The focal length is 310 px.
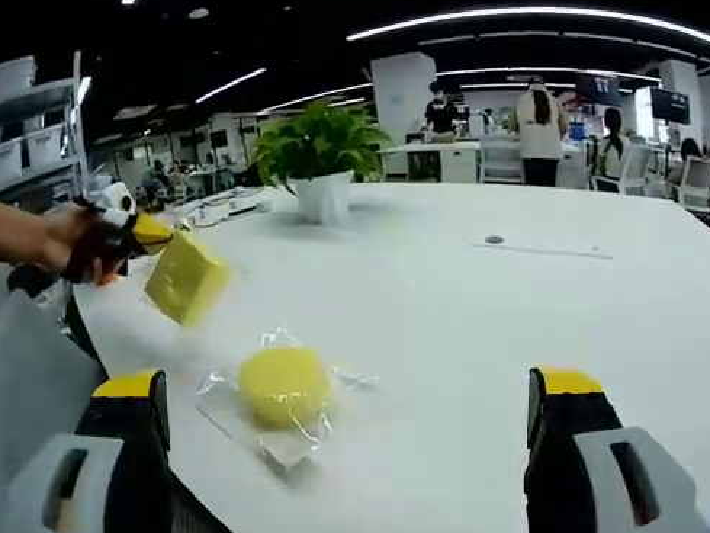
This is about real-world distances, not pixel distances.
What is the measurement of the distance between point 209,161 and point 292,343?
19.864ft

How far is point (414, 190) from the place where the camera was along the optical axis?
1.069 meters

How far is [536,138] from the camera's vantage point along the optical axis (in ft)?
6.958

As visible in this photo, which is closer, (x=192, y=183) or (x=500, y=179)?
(x=500, y=179)

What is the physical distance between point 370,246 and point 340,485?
490mm

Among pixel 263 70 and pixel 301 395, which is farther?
pixel 263 70

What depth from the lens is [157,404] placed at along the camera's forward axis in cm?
7.9

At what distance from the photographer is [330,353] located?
13.26 inches

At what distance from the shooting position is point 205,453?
0.692 feet

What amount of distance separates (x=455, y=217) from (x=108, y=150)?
6.799 meters

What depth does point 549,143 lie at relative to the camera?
2082mm

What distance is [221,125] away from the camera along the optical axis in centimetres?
514.9

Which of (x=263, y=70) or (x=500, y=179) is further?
(x=263, y=70)

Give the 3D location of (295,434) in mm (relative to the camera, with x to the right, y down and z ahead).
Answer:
(-50, 146, 232)

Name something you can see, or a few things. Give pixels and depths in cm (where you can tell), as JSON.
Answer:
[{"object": "yellow square block", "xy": [186, 278], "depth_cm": 27.5}, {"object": "white table", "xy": [578, 318], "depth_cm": 30.4}, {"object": "white pot", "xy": [325, 201], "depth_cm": 77.8}, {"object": "clear plastic bag", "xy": [262, 437]}, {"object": "round yellow block", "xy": [285, 384], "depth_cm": 24.5}]

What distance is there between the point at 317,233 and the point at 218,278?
47.6cm

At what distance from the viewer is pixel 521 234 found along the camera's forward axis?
571 millimetres

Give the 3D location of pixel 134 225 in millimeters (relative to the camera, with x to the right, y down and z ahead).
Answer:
(-263, -43, 295)
